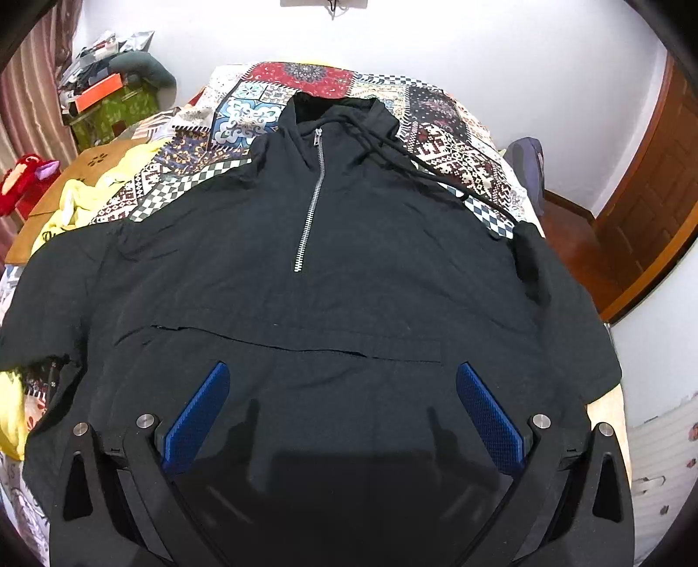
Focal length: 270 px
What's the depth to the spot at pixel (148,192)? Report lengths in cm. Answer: 35.7
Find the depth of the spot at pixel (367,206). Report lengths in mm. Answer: 261
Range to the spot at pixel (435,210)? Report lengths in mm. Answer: 280
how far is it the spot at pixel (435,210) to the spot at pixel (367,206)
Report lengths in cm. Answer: 8.2
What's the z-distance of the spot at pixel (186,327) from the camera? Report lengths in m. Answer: 0.181
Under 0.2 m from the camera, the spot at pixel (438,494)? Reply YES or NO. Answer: YES.
